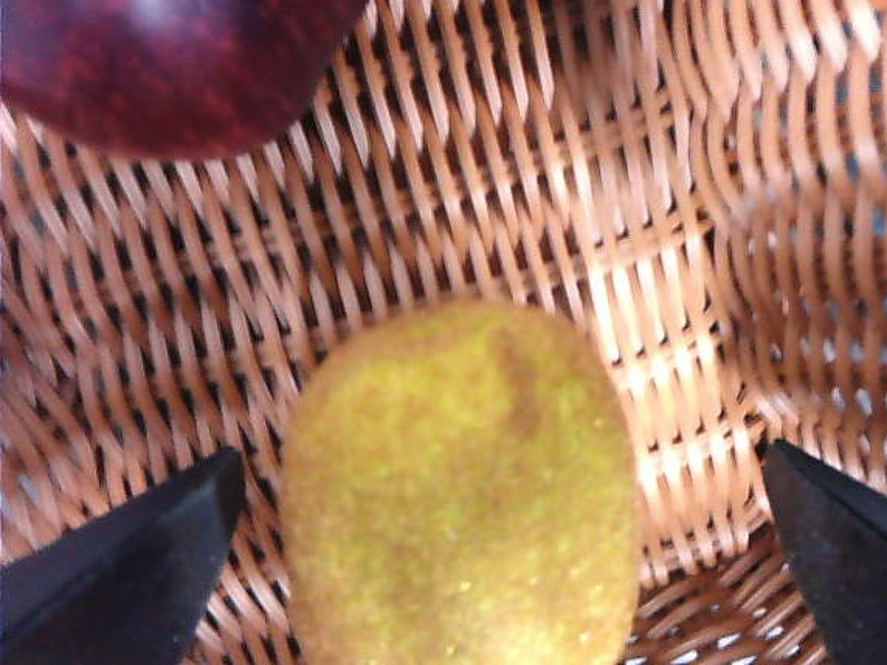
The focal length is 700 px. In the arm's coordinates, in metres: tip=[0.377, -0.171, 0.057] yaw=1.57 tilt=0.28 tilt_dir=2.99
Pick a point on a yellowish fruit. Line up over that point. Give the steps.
Yellowish fruit: pixel (462, 492)
Spot straight below the gripper: (513, 463)
Gap right in the picture: about -0.008 m
Gap up in the picture: about 0.005 m (as if seen from straight overhead; perspective puts the point's pixel below the landing spot)
Picture right, in the arm's axes = (cos(yaw), sin(yaw)) = (cos(1.57), sin(1.57)) = (0.001, 1.000)
Picture up, in the arm's axes = (-sin(yaw), cos(yaw)) = (-1.000, 0.001)
Move = gap right * picture right + gap up * picture up = -0.008 * (0.001, 1.000) + 0.005 * (-1.000, 0.001) = (-0.005, -0.008) m
New position = tip + move = (0.377, -0.171) + (-0.005, -0.008) = (0.372, -0.179) m
Length of the move = sqrt((-0.005)^2 + (-0.008)^2) = 0.009 m
Already lined up (within 0.02 m)? 0.009 < 0.02, so yes
